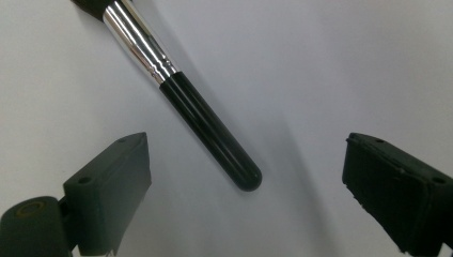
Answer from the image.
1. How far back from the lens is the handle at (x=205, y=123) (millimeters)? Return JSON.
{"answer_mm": 131}
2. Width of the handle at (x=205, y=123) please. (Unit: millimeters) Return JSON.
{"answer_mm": 15}
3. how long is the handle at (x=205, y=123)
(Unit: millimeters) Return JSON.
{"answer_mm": 79}
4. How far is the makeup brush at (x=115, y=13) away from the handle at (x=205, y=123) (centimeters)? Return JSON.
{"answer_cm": 7.8}
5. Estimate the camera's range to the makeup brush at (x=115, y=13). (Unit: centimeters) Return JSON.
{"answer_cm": 12.6}
